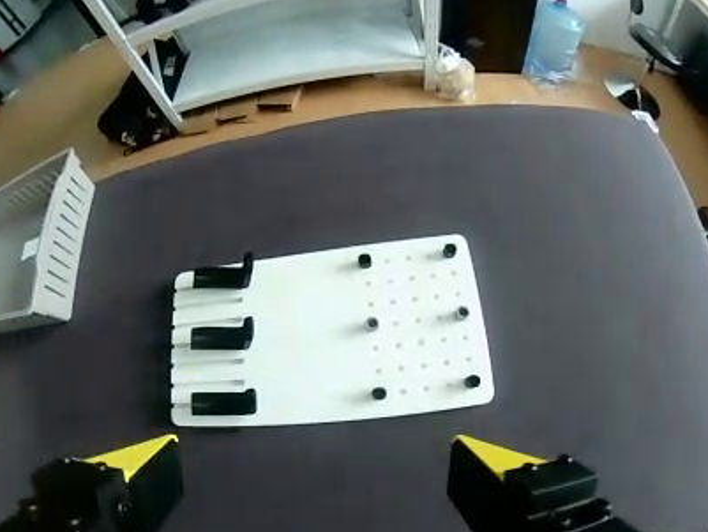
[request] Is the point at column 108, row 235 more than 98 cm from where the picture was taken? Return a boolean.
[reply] false
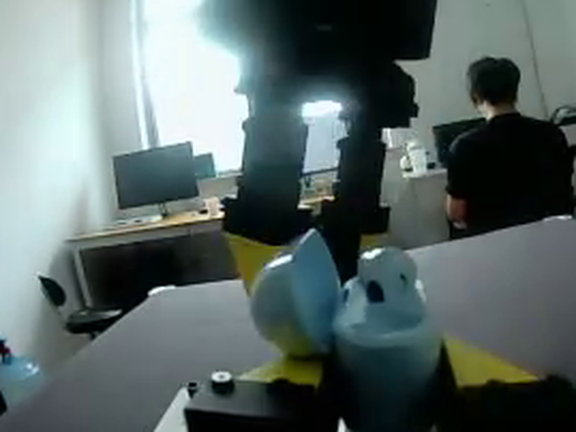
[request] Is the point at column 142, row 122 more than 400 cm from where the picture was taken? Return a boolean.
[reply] false
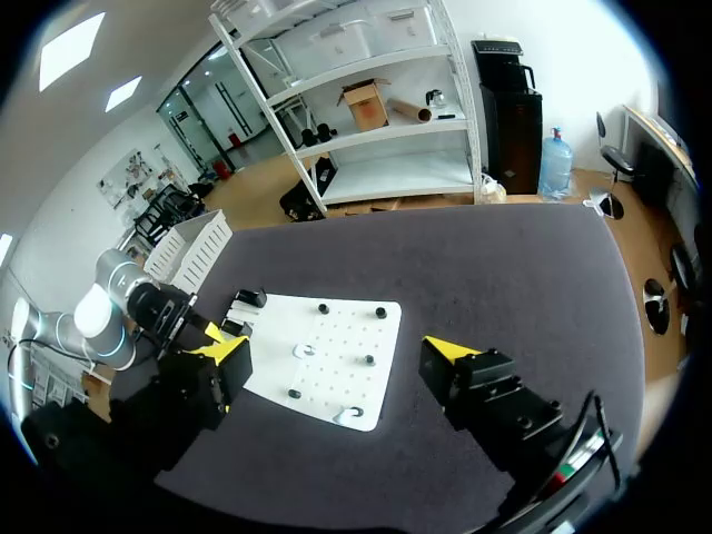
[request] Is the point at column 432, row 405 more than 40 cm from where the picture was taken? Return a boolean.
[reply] false
